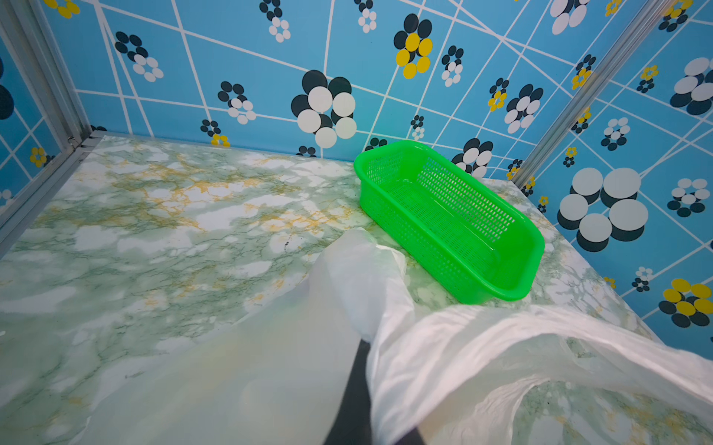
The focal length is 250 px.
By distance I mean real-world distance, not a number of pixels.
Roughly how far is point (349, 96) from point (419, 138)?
237mm

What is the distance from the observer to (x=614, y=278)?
2.196 ft

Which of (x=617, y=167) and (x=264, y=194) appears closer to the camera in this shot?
(x=264, y=194)

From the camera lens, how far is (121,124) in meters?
0.498

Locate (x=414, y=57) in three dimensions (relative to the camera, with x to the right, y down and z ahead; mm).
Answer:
(96, -316, 567)

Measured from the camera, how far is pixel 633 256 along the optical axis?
639 millimetres

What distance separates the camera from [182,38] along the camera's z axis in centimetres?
44.1

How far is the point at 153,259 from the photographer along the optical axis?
34.1cm

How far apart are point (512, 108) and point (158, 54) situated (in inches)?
33.02

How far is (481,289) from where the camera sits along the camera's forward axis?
1.259 ft

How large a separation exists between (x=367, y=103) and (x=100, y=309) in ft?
1.840

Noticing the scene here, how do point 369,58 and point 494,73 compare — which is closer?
point 369,58

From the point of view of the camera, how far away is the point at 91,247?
0.328m

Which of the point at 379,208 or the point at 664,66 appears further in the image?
the point at 664,66

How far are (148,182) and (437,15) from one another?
625 millimetres

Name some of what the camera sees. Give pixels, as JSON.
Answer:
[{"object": "green mesh basket", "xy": [540, 247]}]

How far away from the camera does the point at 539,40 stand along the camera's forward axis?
0.612m

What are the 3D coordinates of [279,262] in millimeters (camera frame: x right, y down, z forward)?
(-147, 83, 395)
